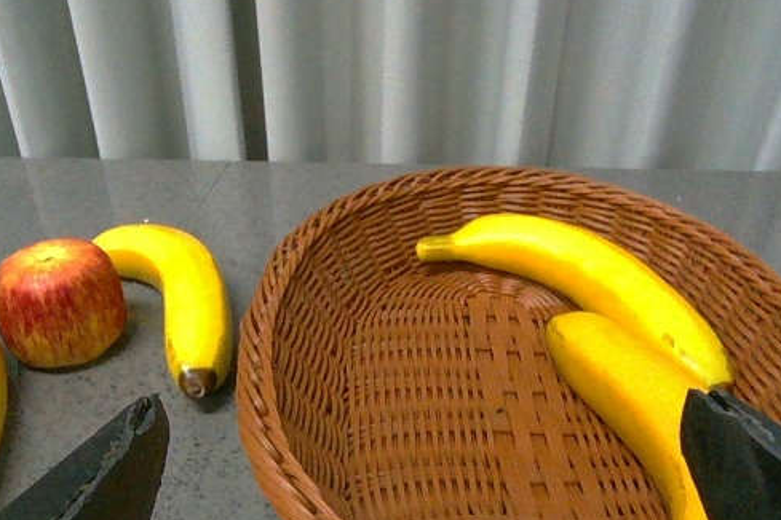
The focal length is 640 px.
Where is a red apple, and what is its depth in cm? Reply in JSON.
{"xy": [56, 291], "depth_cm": 33.4}
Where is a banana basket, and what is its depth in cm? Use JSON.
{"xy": [465, 498], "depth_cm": 26.5}
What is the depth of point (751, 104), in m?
0.608
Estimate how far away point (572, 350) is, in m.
0.314
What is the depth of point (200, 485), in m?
0.284
